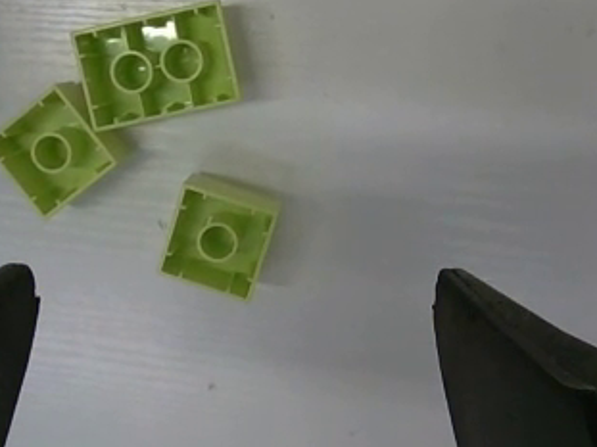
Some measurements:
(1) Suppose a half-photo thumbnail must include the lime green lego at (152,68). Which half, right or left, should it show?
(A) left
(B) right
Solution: A
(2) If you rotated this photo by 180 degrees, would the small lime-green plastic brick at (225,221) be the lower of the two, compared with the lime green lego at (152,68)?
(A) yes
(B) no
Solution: B
